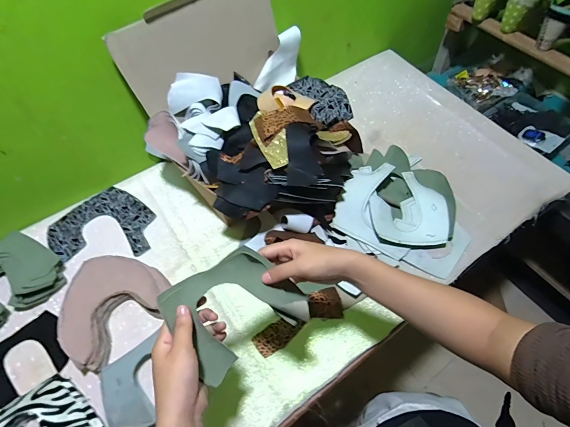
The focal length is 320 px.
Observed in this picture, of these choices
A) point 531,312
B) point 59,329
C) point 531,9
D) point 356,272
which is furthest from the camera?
point 531,312

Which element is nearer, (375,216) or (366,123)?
(375,216)

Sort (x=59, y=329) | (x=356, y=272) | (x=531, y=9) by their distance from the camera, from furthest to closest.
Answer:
(x=531, y=9), (x=59, y=329), (x=356, y=272)

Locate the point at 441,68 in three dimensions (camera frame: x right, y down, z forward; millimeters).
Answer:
(525, -485, 1019)

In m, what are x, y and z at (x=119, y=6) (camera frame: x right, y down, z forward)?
(-0.255, -0.322, 0.527)

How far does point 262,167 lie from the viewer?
1.913 ft

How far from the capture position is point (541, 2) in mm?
665

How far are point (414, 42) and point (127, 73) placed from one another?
2.738 ft

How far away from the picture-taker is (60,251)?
668mm

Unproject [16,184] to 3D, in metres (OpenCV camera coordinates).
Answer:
(-0.489, -0.054, 0.643)

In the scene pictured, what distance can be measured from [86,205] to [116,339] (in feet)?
0.99

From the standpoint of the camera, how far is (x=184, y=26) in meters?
0.59

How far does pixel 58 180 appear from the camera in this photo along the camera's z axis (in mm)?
681

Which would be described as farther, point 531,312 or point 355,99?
point 531,312

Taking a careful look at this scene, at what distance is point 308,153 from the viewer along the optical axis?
54.8cm

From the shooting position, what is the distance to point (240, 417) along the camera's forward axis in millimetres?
505

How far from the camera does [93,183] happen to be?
0.72 metres

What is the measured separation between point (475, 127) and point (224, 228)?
63.6 centimetres

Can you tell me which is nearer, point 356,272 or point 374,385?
point 356,272

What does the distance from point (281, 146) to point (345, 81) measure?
409 mm

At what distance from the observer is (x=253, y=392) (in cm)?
52.2

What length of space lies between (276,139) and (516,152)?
0.55 m

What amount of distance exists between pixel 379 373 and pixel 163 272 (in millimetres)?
919
